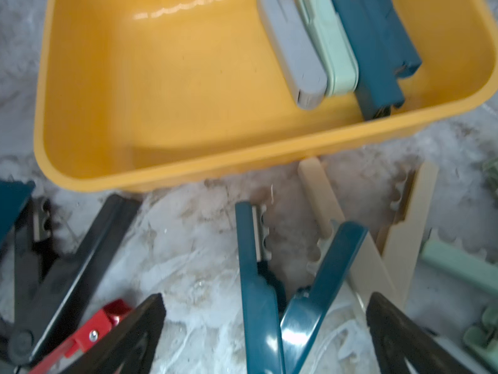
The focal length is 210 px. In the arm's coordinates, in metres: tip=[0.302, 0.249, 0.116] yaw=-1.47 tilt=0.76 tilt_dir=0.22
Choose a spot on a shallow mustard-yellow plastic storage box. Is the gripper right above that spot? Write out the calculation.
Shallow mustard-yellow plastic storage box: at (166, 104)
Going straight down, the gripper lands at: (279, 281)
Gap right in the picture ≈ -0.127 m
Gap up in the picture ≈ 0.170 m
Picture right, in the arm's axes = (cos(yaw), sin(yaw)) = (cos(-1.47), sin(-1.47)) = (0.101, -0.995)
Picture up, in the arm's axes = (-sin(yaw), cos(yaw)) = (0.995, 0.101)
Move = gap right × picture right + gap up × picture up = -0.127 × (0.101, -0.995) + 0.170 × (0.995, 0.101) = (0.156, 0.144) m
Target = tip + move = (0.302, 0.249) + (0.156, 0.144) = (0.458, 0.393) m
Length of the move = √(0.156² + 0.144²) = 0.212 m
Lined up (within 0.02 m)? 0.212 ≥ 0.02, so no
